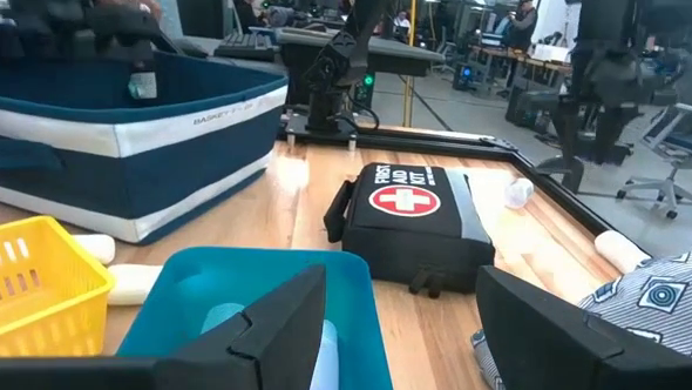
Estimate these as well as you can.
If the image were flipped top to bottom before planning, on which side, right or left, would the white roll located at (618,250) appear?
Right

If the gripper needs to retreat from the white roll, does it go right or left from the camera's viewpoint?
Left

